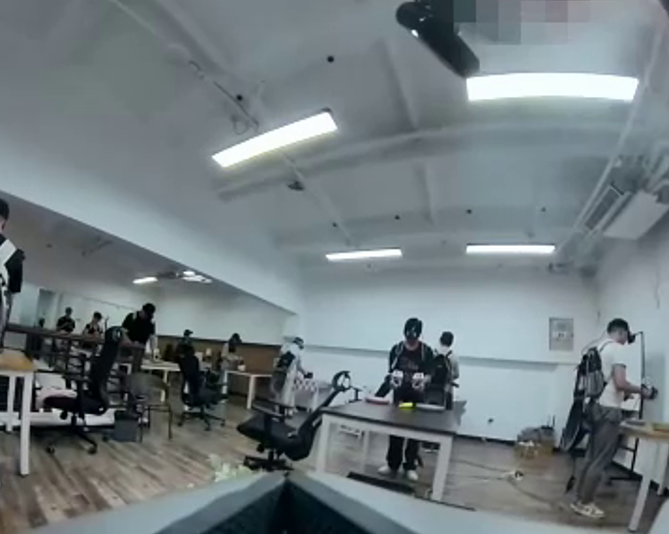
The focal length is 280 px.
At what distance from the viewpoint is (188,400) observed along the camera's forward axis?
2.855m

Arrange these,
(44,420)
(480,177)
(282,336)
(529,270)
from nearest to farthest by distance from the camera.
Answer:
(44,420), (480,177), (529,270), (282,336)

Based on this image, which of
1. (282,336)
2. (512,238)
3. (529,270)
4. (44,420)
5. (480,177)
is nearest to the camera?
(44,420)

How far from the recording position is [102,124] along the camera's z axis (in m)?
2.428

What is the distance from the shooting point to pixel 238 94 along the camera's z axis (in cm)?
274.1

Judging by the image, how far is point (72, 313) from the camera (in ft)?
12.456

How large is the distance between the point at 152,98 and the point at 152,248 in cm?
171.1

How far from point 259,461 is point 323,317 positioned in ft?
12.217

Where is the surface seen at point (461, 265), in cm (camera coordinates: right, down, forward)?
(221.7, -8.7, 495.6)

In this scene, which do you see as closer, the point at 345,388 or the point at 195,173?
the point at 345,388

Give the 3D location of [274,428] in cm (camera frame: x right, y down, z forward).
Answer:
(-43.9, 124.5, 191.7)

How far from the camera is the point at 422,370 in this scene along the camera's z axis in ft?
8.499

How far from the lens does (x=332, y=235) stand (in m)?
5.035

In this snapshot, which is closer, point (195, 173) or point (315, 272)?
point (195, 173)

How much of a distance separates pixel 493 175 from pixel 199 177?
3781mm

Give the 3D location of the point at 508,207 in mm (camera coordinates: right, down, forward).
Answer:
(2408, -899, 3847)

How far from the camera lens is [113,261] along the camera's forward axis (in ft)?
14.564

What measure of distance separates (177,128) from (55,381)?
3121 mm

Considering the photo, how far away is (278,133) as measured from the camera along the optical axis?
222.3 cm

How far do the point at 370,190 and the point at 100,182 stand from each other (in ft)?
10.758

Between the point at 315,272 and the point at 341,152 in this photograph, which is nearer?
the point at 341,152

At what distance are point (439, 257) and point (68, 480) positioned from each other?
17.822 feet

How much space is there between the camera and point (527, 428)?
3.889 meters
